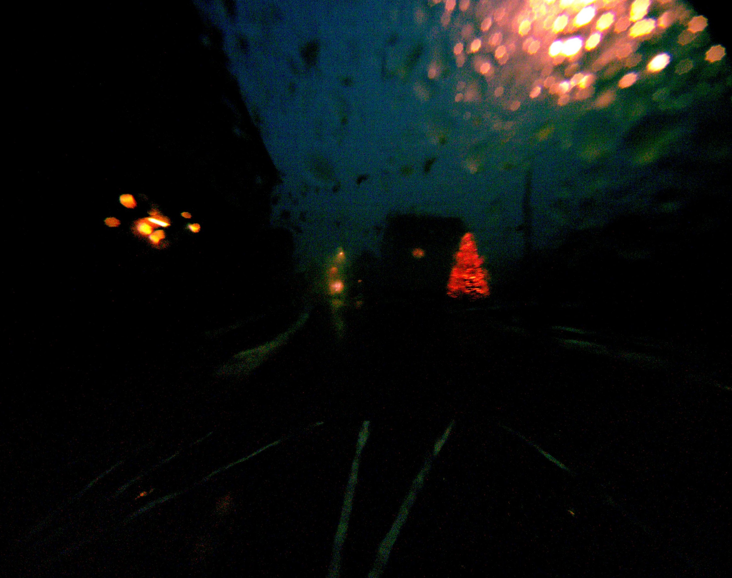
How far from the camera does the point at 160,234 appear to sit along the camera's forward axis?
261 inches

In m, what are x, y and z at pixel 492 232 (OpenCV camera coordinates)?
(0.66, -0.32, 1.36)

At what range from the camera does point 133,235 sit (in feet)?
18.9

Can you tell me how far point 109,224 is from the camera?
5.31m

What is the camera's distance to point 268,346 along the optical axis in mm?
7026

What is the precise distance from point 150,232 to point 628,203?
15.5 m

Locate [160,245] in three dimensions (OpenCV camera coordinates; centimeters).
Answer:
(-532, -118, 660)

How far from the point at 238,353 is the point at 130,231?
3.56m

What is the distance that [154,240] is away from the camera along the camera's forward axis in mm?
6390

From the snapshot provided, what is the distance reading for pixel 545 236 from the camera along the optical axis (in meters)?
1.24

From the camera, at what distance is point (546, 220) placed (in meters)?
1.23

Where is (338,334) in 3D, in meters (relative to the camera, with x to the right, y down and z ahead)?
(-1.04, 1.54, 9.24)

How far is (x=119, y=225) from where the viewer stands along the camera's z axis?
5.38m

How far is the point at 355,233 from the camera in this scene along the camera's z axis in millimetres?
13855
